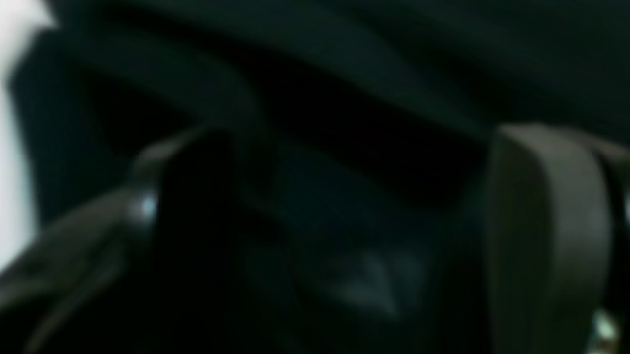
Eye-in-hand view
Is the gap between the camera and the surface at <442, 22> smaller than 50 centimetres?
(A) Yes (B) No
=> A
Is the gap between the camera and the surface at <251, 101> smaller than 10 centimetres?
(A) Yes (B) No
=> B
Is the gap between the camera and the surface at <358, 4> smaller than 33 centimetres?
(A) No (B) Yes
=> B
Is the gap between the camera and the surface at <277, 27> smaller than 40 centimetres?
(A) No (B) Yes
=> B
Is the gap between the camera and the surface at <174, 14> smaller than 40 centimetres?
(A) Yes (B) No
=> A
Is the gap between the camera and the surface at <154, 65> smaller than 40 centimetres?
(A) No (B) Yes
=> B
